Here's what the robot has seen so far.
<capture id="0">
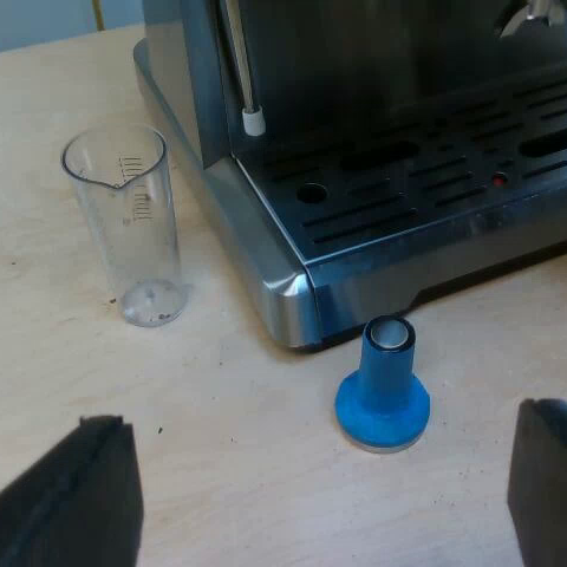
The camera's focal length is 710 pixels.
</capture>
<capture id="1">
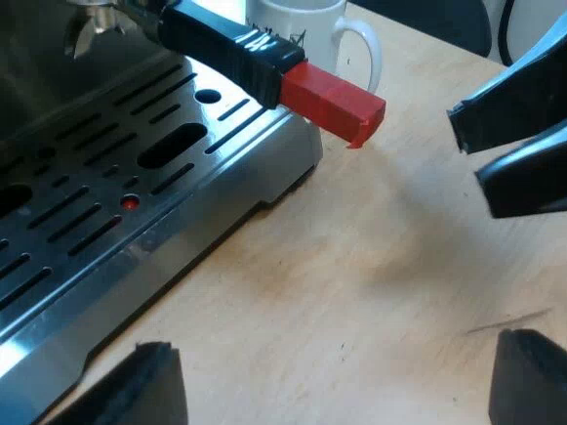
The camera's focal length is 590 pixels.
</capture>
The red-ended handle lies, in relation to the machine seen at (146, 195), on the right side of it in the image.
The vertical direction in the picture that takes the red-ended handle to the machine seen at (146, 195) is down.
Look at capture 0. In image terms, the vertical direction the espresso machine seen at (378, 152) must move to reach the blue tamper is down.
